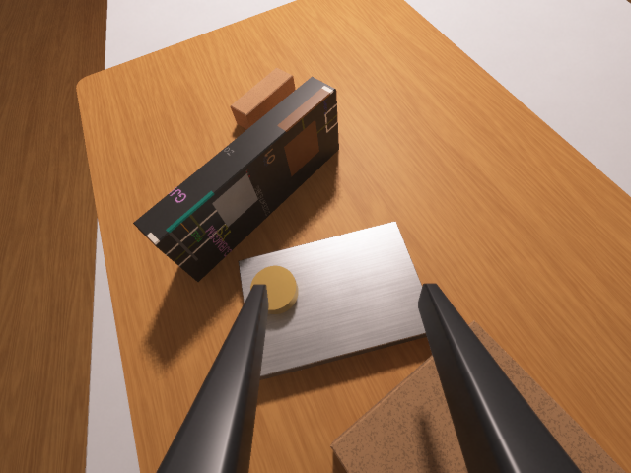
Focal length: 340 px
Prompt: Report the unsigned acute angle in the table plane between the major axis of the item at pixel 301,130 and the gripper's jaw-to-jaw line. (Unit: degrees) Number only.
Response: 47

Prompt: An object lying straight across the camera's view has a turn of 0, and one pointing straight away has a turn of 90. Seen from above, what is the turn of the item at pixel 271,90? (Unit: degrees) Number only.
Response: 50

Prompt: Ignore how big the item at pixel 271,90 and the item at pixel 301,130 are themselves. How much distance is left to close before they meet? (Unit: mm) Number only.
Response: 55

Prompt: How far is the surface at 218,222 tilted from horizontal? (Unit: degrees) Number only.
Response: 90

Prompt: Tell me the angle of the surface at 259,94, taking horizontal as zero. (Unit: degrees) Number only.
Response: 1

